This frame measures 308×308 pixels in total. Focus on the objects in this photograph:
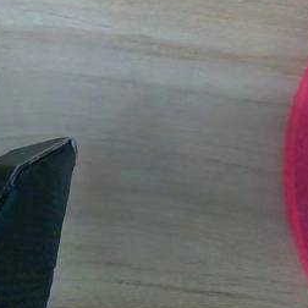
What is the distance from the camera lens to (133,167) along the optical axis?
11.7 centimetres

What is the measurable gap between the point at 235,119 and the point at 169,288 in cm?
4.4

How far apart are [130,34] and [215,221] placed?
0.165ft

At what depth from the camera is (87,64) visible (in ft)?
0.387

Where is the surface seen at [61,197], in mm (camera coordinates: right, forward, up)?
(-17, 93, -8)

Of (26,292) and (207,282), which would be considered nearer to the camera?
(26,292)

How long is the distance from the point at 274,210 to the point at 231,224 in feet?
0.036

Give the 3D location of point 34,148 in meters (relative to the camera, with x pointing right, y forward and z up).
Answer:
(-0.022, 0.092, 0.001)

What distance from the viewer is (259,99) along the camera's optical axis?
0.383 ft

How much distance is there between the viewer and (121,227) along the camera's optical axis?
0.382 feet

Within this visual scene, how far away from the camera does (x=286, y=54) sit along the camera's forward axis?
0.117m

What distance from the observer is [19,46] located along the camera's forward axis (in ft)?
0.386

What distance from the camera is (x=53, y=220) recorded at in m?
0.089

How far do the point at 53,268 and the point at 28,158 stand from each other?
0.022 metres

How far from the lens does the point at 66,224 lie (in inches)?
4.60

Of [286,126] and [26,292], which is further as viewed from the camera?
[286,126]

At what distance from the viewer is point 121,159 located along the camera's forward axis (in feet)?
0.384

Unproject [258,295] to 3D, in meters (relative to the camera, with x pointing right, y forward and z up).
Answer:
(0.025, 0.115, -0.034)
